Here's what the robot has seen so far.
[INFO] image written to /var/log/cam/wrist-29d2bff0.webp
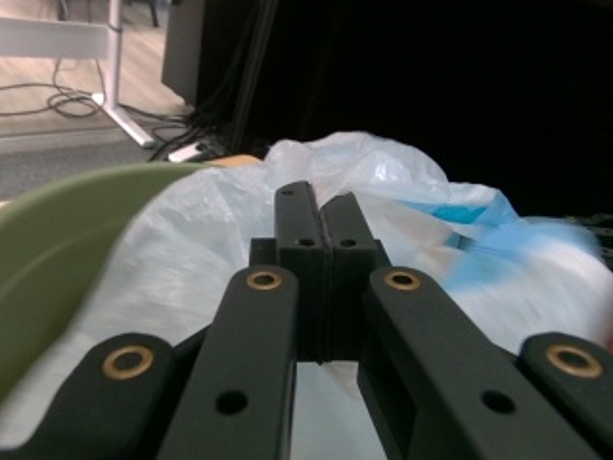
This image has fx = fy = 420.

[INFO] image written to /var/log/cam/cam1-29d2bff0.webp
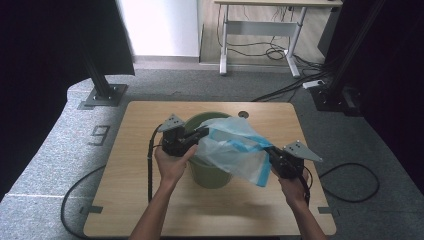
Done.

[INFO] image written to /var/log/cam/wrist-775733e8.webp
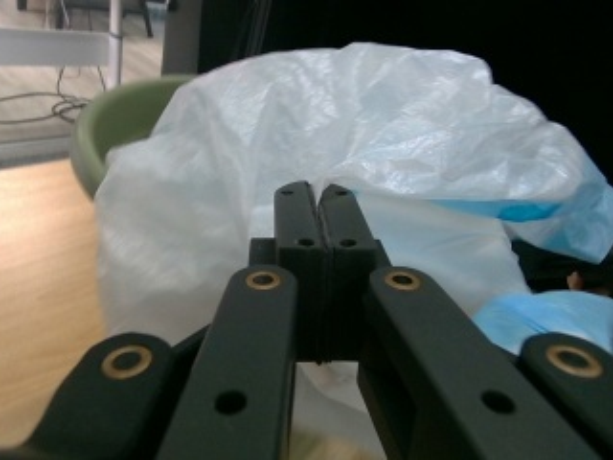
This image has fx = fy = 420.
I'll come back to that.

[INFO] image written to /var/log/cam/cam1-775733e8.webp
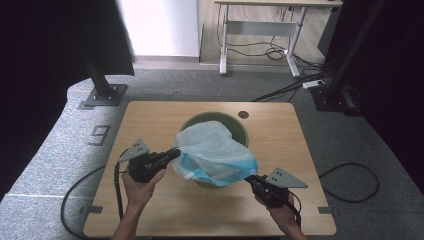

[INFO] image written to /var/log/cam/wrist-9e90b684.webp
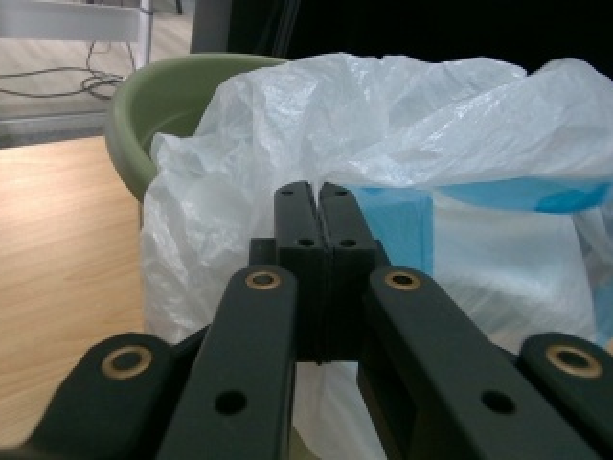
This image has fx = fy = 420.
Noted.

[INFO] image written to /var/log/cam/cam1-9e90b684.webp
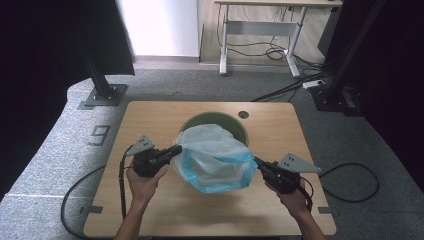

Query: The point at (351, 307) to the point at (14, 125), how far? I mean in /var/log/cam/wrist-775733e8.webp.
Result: About 2.08m.
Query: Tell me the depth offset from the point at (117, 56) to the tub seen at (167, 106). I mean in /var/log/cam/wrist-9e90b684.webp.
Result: About -1.96m.
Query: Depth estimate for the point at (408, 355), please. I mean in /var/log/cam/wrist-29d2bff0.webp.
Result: About 0.06m.
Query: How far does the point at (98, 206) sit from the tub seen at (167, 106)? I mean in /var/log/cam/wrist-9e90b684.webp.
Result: About 0.23m.
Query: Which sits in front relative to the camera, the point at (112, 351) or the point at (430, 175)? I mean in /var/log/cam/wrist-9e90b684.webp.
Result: The point at (112, 351).
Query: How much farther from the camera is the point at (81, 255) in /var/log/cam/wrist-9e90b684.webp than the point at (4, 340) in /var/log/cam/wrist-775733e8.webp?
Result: 0.06m.
